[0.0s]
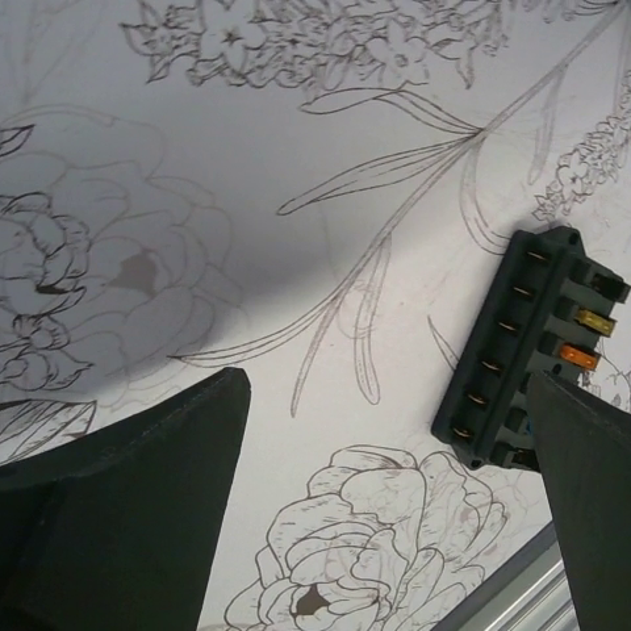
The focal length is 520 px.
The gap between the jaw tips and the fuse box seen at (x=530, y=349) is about 8 cm.
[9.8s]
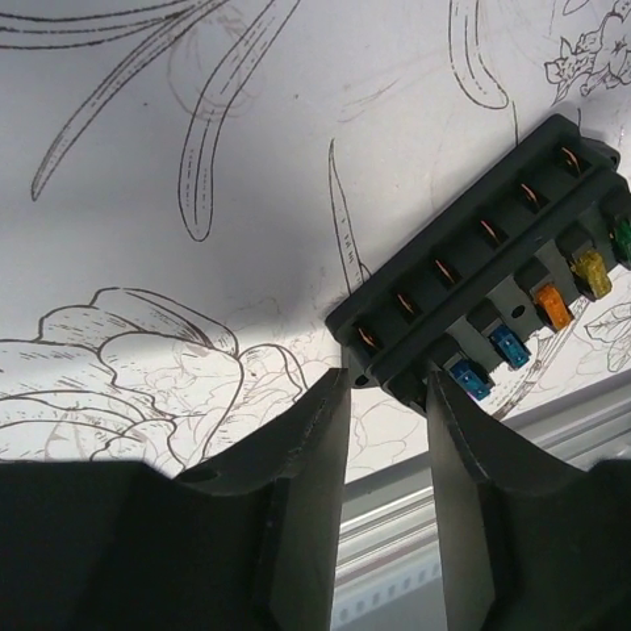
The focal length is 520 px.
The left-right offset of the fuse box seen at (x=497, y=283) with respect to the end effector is 4 cm right.
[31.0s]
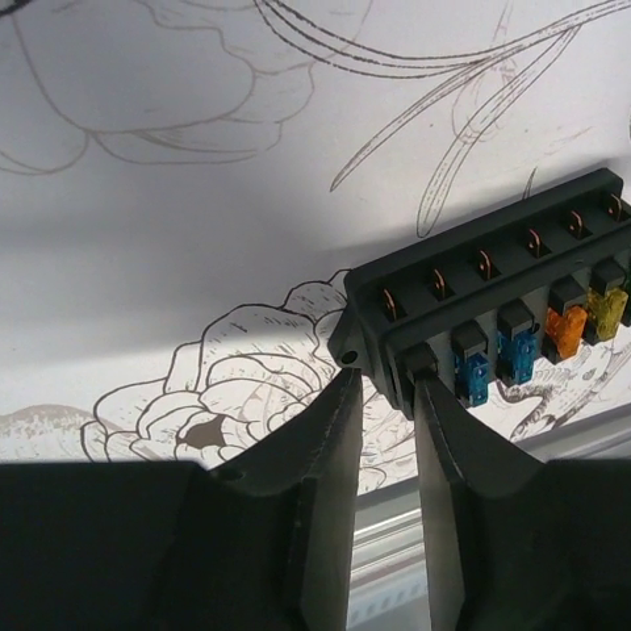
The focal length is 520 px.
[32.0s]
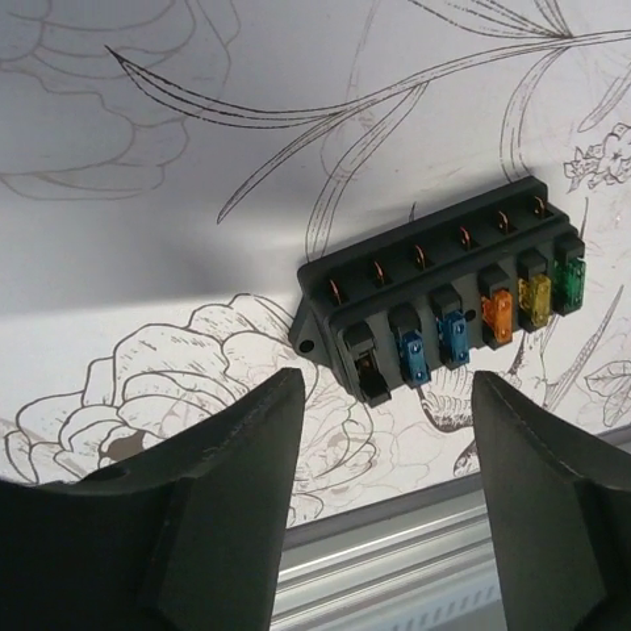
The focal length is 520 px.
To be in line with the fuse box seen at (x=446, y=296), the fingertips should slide 2 cm right.
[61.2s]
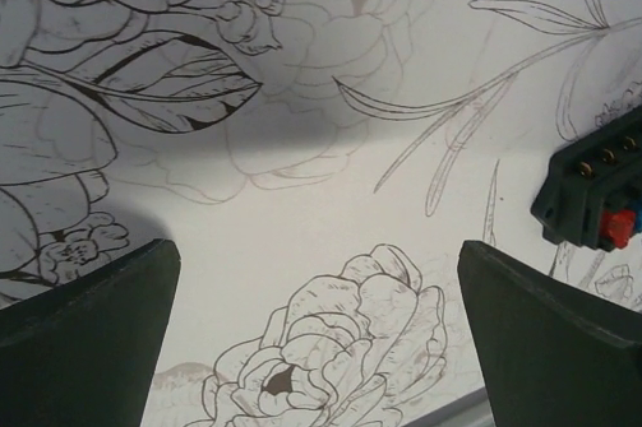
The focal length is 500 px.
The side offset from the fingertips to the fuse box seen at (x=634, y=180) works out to 15 cm right.
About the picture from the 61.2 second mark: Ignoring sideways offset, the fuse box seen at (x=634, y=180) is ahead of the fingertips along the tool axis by 6 cm.
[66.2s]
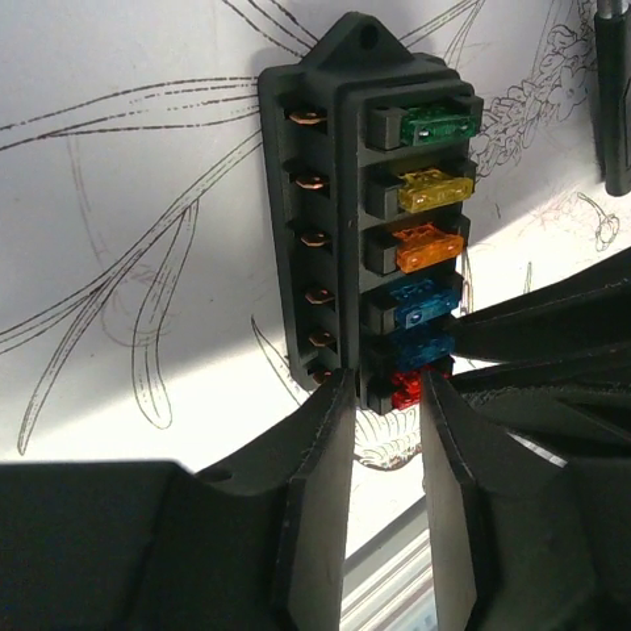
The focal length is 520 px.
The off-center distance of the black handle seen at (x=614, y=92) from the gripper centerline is 9 cm right.
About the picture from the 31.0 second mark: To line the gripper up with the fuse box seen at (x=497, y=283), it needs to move 4 cm right.
